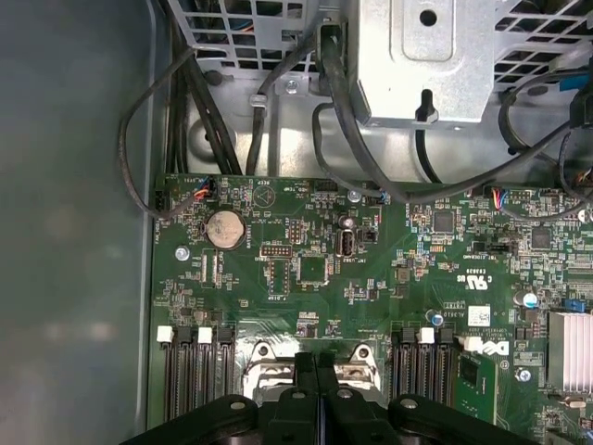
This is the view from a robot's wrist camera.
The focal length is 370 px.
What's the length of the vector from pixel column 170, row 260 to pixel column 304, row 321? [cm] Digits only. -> 8.1
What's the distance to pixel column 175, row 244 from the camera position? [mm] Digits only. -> 203
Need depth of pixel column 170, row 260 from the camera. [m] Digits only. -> 0.203
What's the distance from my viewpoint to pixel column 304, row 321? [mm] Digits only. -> 205
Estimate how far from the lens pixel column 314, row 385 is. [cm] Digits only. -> 12.4
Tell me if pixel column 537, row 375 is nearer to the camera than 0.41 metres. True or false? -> true
